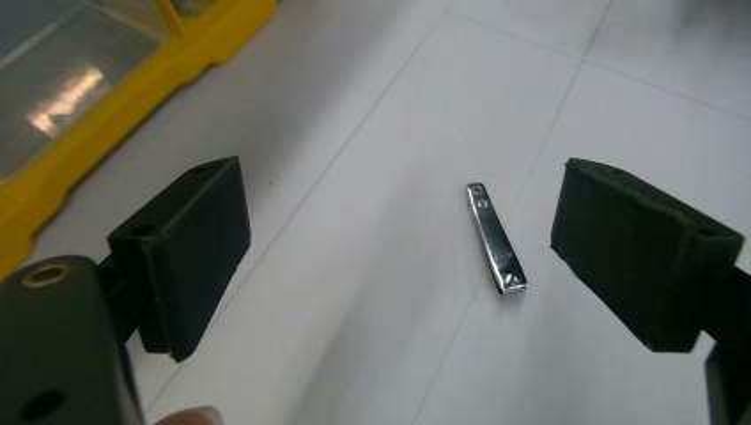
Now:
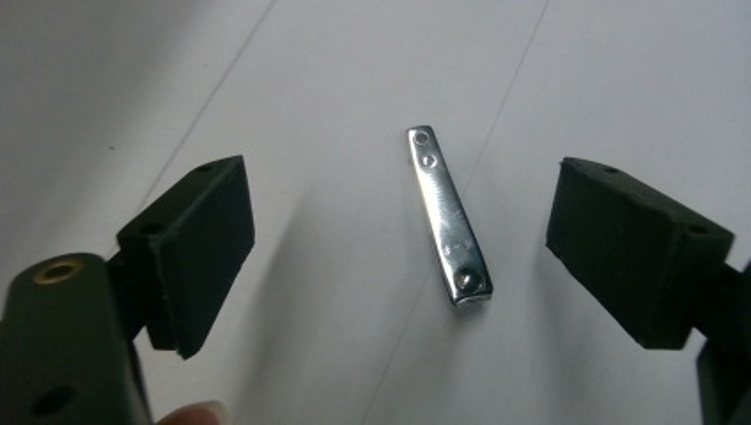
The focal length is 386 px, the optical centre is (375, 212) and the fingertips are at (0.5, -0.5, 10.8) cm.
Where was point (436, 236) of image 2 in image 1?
[487, 250]
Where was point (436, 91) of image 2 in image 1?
[486, 162]
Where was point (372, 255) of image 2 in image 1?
[443, 262]
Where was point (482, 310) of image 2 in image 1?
[520, 300]
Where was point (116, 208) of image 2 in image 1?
[270, 222]
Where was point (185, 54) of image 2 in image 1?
[319, 129]
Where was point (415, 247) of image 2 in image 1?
[472, 259]
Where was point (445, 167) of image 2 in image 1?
[492, 208]
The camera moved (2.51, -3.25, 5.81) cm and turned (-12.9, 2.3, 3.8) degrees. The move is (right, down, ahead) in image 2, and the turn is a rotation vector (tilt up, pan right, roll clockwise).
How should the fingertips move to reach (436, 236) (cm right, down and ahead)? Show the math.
In image 1: (487, 250)
Lens distortion: small
With the camera's turn undone = (487, 250) rotated by (12.9, -2.3, -3.8) degrees = (470, 156)
Shift in y = 156 − 236 = -80 px
Pixels from centre = 156 − 212 = -56 px
Depth = (focal length × move down − pixels from centre × move ahead) ÷ shift = (386 × (-3.25) − (-56) × 5.81) ÷ (-80) = (-1254.5 − (-325.36)) ÷ (-80) = -929.14 ÷ (-80) = 11.6 cm
Right of the camera = (x − centre x) × depth ÷ focal length = (436 − 375) × 11.6 ÷ 386 = 1.8 cm
Down from the camera = (y − centre y) × depth ÷ focal length = (236 − 212) × 11.6 ÷ 386 = 0.7 cm
Offset = (right, down, depth) − fingertips = (1.8, 0.7, 11.6) − (0.5, -0.5, 10.8) = (1.3, 1.2, 0.8) cm
If I closed now, would that point be between the fingertips? maybe
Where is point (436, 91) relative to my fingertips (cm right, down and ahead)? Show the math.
In image 1: (486, 162)
Lens distortion: small
With the camera's turn undone = (486, 162) rotated by (12.9, -2.3, -3.8) degrees = (469, 63)
Shift in x = 469 − 436 = 33 px
Pixels from centre = 469 − 375 = 94 px
Depth = (focal length × move right − pixels from centre × move ahead) ÷ shift = (386 × 2.51 − 94 × 5.81) ÷ 33 = (968.86 − 546.14) ÷ 33 = 422.72 ÷ 33 = 12.8 cm
Right of the camera = (x − centre x) × depth ÷ focal length = (436 − 375) × 12.8 ÷ 386 = 2.0 cm
Down from the camera = (y − centre y) × depth ÷ focal length = (91 − 212) × 12.8 ÷ 386 = -4.0 cm
Offset = (right, down, depth) − fingertips = (2.0, -4.0, 12.8) − (0.5, -0.5, 10.8) = (1.5, -3.5, 2.0) cm
If I closed now, would that point be between the fingertips? no
